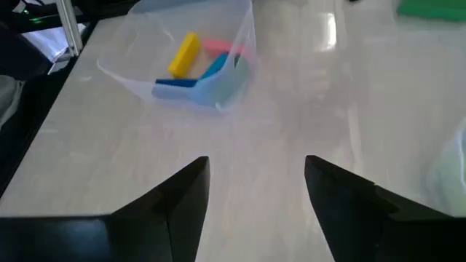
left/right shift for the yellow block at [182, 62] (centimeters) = left: 8.8
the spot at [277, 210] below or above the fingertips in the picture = below
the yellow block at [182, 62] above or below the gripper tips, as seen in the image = above
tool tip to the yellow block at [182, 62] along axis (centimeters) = 27.9
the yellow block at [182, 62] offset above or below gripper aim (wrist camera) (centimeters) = up: 2.7
